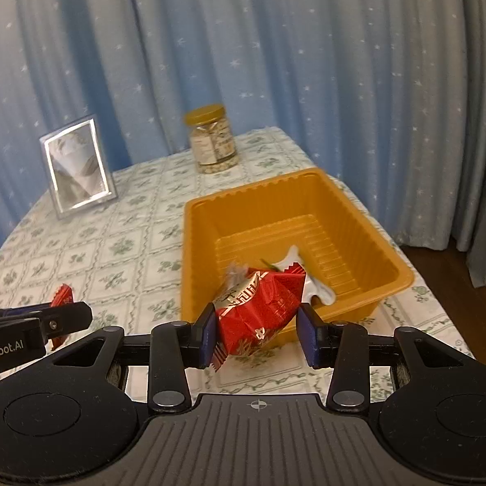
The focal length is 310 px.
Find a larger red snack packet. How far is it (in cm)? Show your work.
Location: (255, 308)
Opposite edges: (233, 287), (274, 336)
Size in pixels = √((274 - 233)² + (336 - 287)²) = 64 px
True size ≈ 2.9 cm
Depth = focal length · true size / size in pixels = 310 · 2.9 / 64 = 14.0 cm
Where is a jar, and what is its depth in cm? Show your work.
Location: (212, 142)
Opposite edges: (191, 144), (231, 133)
Size in pixels = √((231 - 191)² + (144 - 133)²) = 41 px
True size ≈ 9.1 cm
Depth = focal length · true size / size in pixels = 310 · 9.1 / 41 = 68.8 cm
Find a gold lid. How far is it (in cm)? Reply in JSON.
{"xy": [212, 112], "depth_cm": 61.2}
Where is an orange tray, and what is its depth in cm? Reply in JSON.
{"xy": [248, 223], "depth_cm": 46.8}
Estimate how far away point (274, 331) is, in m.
0.132
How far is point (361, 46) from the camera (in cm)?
75.7
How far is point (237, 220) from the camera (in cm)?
46.3
